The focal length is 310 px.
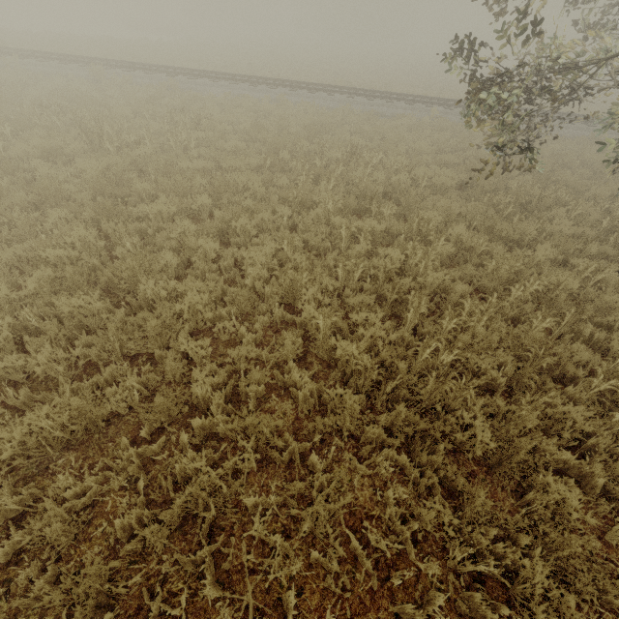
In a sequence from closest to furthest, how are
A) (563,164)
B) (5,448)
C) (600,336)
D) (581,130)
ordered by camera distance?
(5,448) → (600,336) → (563,164) → (581,130)

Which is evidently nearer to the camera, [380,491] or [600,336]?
[380,491]

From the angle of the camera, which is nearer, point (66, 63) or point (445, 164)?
point (445, 164)

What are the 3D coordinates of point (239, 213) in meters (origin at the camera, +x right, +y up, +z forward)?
(-1.52, 2.08, 6.69)

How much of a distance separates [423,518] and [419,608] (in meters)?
0.70

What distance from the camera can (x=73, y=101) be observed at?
13609 millimetres

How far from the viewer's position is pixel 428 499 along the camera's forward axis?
337 cm

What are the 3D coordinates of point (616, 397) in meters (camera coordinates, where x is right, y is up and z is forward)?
(4.23, -1.21, 4.26)

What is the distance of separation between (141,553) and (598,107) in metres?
34.3

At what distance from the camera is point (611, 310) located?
5547 mm

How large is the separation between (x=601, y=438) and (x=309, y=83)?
69.4 feet

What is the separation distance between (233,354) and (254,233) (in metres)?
3.18

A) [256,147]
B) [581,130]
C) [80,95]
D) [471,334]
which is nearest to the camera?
[471,334]

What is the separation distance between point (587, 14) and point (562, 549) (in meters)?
14.3

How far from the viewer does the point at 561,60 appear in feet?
21.4

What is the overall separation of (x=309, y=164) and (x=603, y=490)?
31.9 ft

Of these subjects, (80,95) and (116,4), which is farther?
(116,4)

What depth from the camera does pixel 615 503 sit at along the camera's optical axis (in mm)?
3562

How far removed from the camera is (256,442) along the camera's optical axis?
3666 mm
